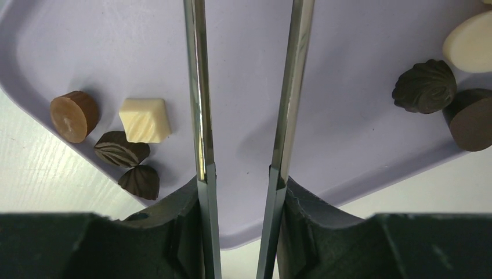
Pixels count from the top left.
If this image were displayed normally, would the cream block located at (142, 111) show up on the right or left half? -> left
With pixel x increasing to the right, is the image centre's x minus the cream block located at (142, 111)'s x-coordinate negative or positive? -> positive
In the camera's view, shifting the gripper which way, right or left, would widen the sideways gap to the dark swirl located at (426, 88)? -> left
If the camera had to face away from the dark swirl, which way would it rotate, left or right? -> left
